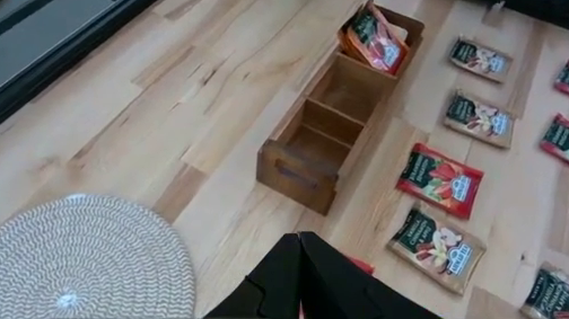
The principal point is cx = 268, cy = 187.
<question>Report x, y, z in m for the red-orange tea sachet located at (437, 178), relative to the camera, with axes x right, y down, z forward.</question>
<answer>[0.174, -0.009, 0.373]</answer>
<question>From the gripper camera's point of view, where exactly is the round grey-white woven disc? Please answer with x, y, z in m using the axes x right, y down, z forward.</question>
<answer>[-0.153, 0.062, 0.309]</answer>
